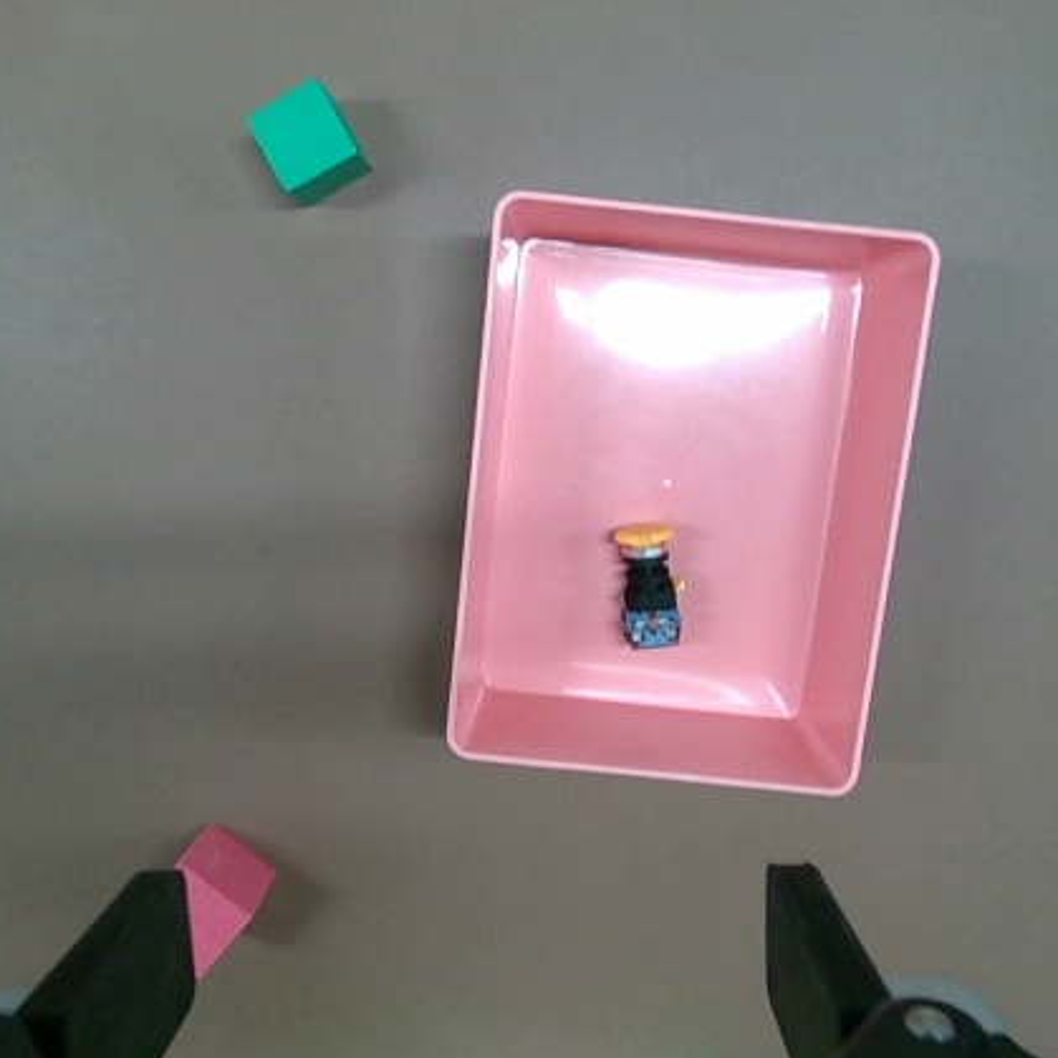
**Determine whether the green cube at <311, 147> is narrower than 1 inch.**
no

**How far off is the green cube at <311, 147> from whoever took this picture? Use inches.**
about 22.4 inches

